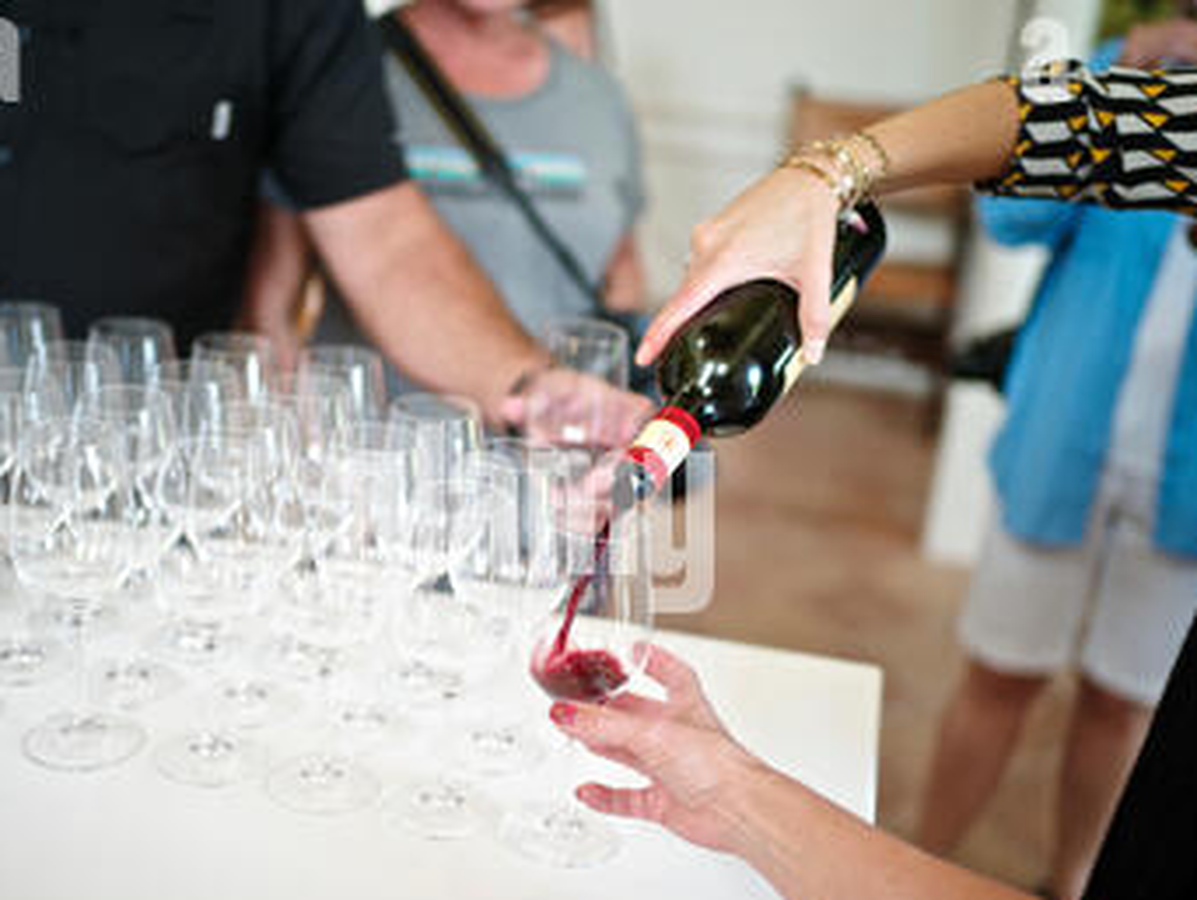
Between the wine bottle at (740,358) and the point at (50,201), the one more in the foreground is the wine bottle at (740,358).
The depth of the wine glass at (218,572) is 110 cm.
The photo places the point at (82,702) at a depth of 113 cm.
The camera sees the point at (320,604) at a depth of 111 cm.
